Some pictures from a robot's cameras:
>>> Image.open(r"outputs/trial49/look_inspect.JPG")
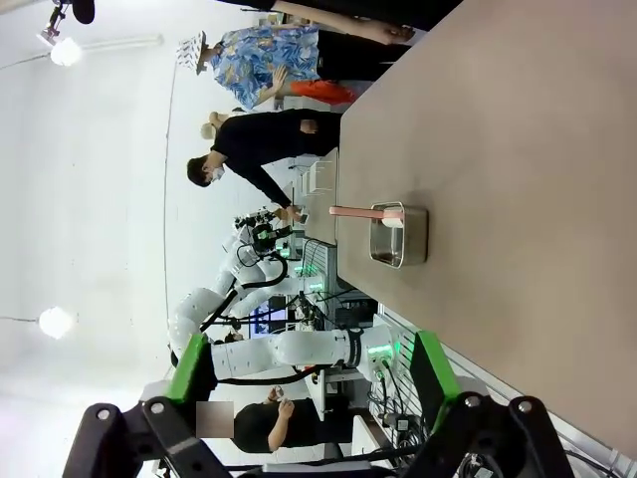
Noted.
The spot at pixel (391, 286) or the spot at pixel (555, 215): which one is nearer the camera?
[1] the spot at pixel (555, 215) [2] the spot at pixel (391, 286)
1
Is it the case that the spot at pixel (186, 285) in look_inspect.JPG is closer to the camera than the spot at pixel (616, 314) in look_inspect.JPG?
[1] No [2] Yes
1
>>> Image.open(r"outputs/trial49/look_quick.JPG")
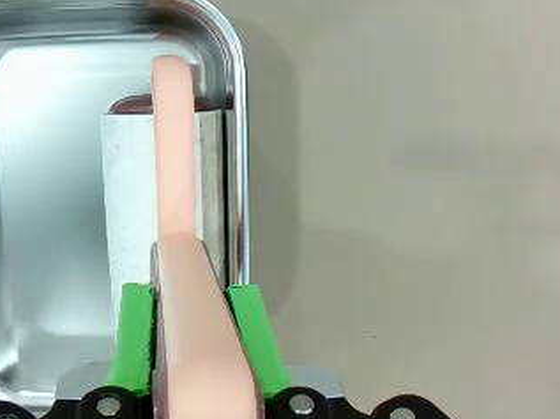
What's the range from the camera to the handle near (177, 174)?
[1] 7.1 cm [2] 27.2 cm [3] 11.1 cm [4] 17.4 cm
4
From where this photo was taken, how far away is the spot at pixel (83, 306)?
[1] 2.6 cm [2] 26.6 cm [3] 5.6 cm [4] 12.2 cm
2
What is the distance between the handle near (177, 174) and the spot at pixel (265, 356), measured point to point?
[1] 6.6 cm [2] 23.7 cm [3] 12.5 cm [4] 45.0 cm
1
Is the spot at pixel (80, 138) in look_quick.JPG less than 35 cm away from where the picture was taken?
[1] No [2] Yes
2
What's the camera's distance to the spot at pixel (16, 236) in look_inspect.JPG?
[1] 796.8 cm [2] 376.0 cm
2
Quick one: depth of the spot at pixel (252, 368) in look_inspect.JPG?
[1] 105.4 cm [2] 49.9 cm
1
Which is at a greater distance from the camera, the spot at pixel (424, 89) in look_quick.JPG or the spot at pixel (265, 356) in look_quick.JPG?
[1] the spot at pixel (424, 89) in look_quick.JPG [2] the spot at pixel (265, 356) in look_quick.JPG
1
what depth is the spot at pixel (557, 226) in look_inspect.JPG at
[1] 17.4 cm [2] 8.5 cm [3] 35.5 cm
3
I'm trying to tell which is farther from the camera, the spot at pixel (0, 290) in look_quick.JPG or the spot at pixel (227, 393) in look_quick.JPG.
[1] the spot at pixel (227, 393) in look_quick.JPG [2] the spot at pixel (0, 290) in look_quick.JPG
2
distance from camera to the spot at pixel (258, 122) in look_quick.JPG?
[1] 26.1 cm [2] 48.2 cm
1
